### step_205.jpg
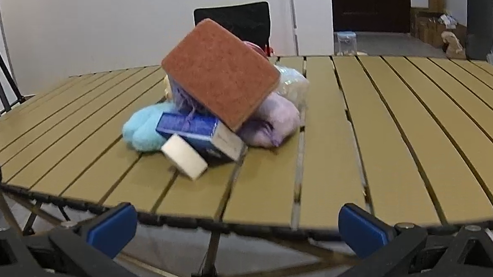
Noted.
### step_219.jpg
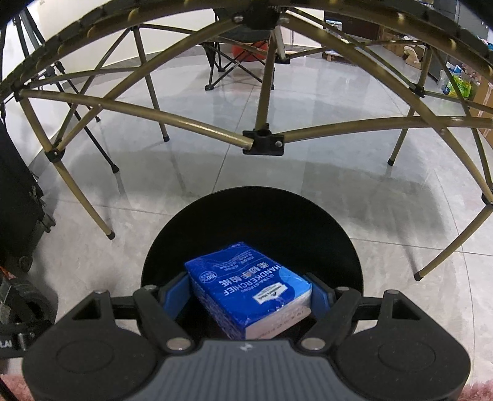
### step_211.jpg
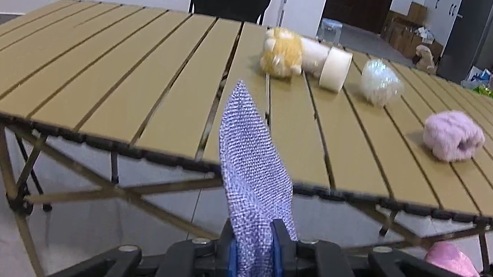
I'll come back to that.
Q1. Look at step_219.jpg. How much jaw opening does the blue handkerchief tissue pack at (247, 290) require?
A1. approx. 50 millimetres

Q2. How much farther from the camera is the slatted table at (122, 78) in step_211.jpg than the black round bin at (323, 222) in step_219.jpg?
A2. 133 millimetres

